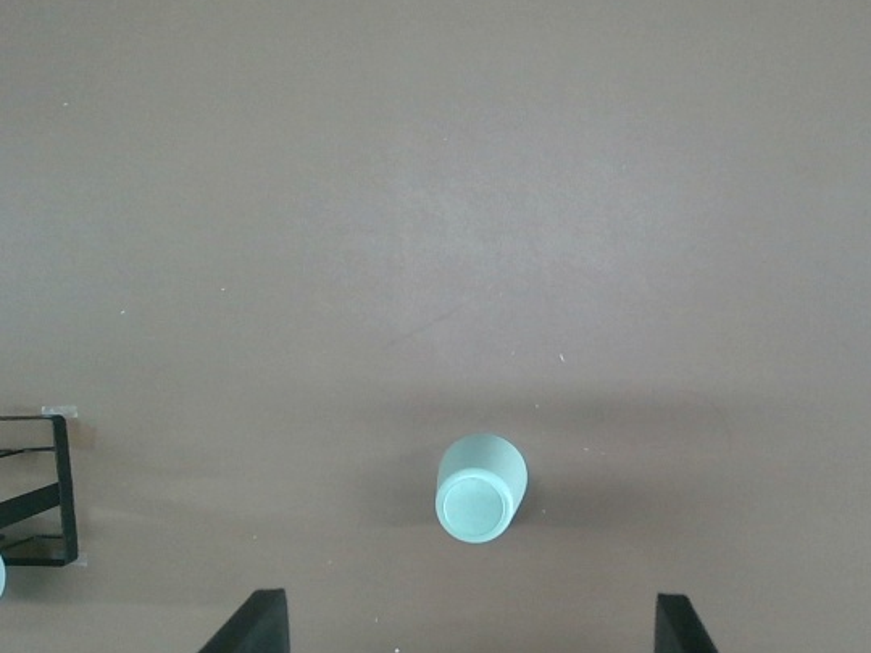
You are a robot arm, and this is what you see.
(1) From the tips of the fingers, how far forward along the approach axis is the light blue cup at (481, 474) in mm?
Solution: It's 284 mm.
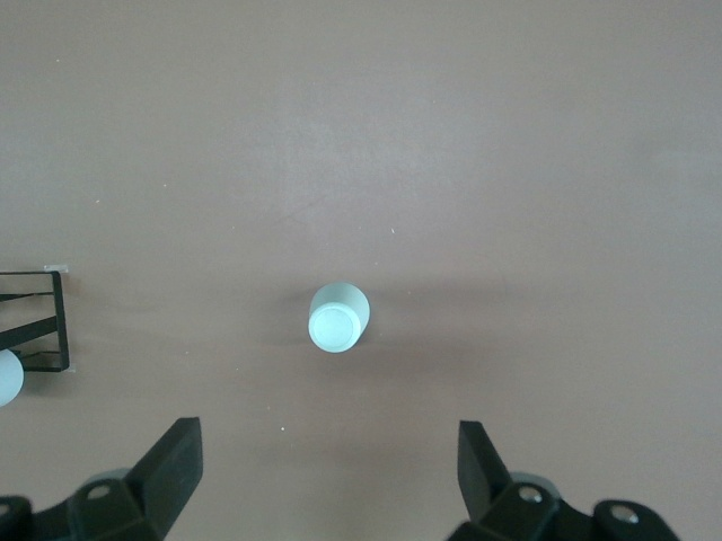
(2) From the tips of the fingers, how far forward along the approach axis is the light blue cup at (340, 312) in mm?
Solution: It's 307 mm.
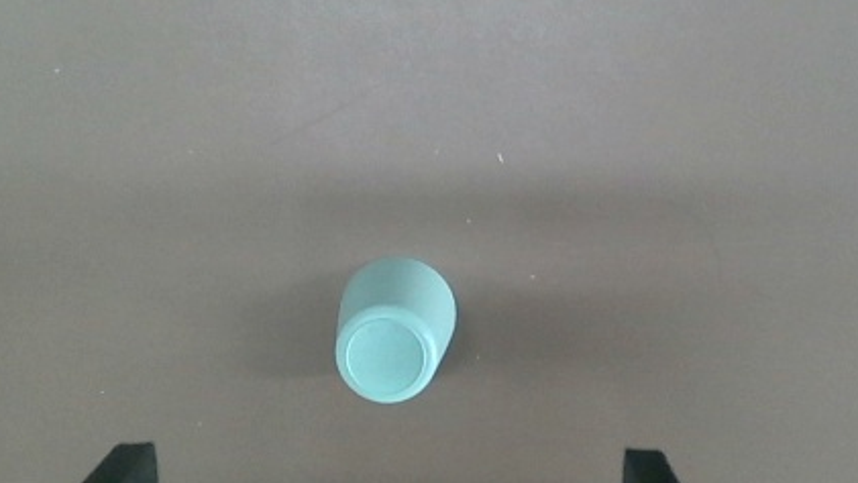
(3) From the tips of the fingers, how far forward along the approach axis is the light blue cup in mm?
Solution: It's 276 mm.
